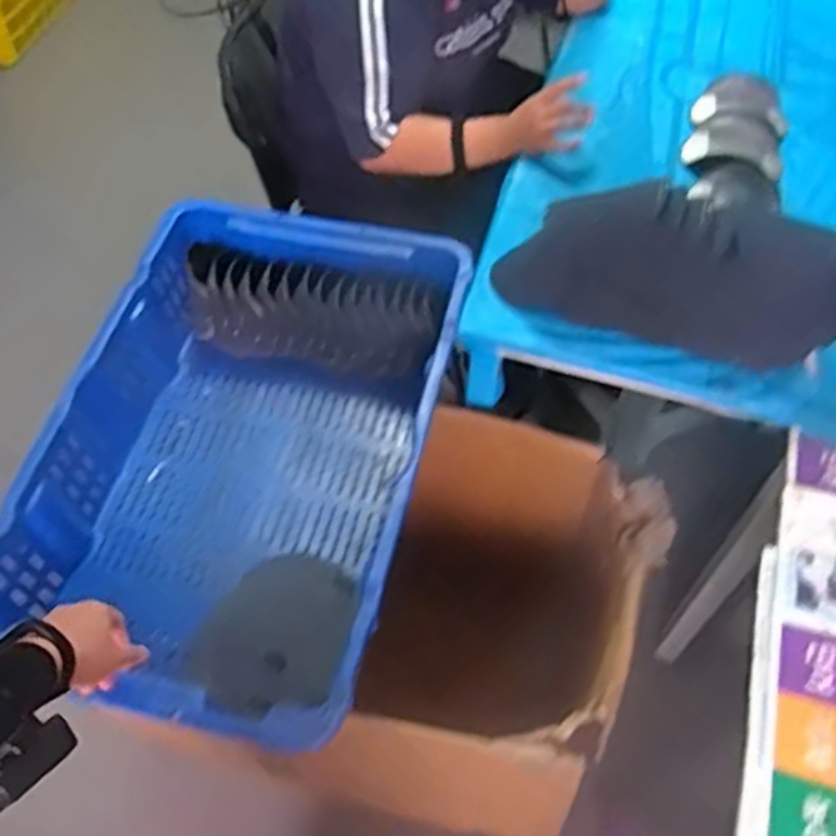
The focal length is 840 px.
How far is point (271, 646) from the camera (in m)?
0.979
